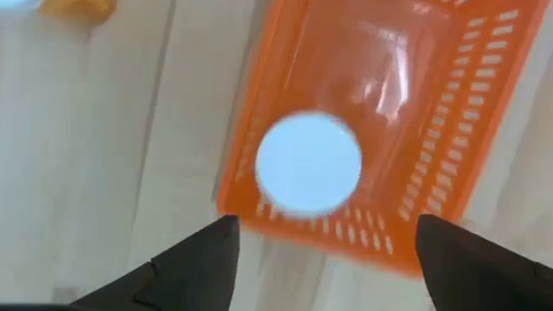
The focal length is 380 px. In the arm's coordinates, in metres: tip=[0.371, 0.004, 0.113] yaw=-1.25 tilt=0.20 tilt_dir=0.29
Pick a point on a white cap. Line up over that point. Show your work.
White cap: pixel (308, 160)
Going straight down, the gripper lands at: (317, 186)
Gap right in the image ≈ -0.004 m
Gap up in the image ≈ 0.011 m
Image right, in the arm's axes = (cos(yaw), sin(yaw)) = (cos(-1.25), sin(-1.25)) = (0.315, -0.949)
Image up, in the arm's axes = (-sin(yaw), cos(yaw)) = (0.949, 0.315)
Move = gap right × image right + gap up × image up = -0.004 × (0.315, -0.949) + 0.011 × (0.949, 0.315) = (0.009, 0.007) m
Target = tip + move = (0.371, 0.004) + (0.009, 0.007) = (0.380, 0.011) m
Length of the move = √(0.009² + 0.007²) = 0.011 m
Lined up to begin with (within 0.02 m)? 0.011 < 0.02, so yes
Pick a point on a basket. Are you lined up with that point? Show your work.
Basket: pixel (399, 33)
Going straight down, the gripper lands at: (317, 186)
Gap right in the image ≈ 0.051 m
Gap up in the image ≈ 0.075 m
Image right, in the arm's axes = (cos(yaw), sin(yaw)) = (cos(-1.25), sin(-1.25)) = (0.315, -0.949)
Image up, in the arm's axes = (-sin(yaw), cos(yaw)) = (0.949, 0.315)
Move = gap right × image right + gap up × image up = 0.051 × (0.315, -0.949) + 0.075 × (0.949, 0.315) = (0.087, -0.025) m
Target = tip + move = (0.371, 0.004) + (0.087, -0.025) = (0.458, -0.021) m
Length of the move = √(0.087² + (-0.025)²) = 0.091 m
Lined up (within 0.02 m)? 0.091 ≥ 0.02, so no
